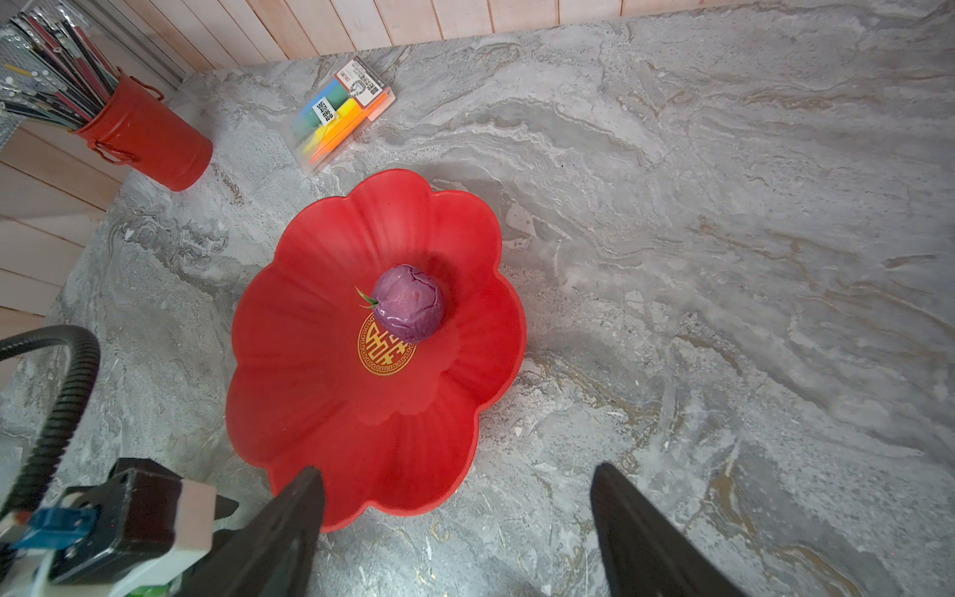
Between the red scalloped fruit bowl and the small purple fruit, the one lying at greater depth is the red scalloped fruit bowl.
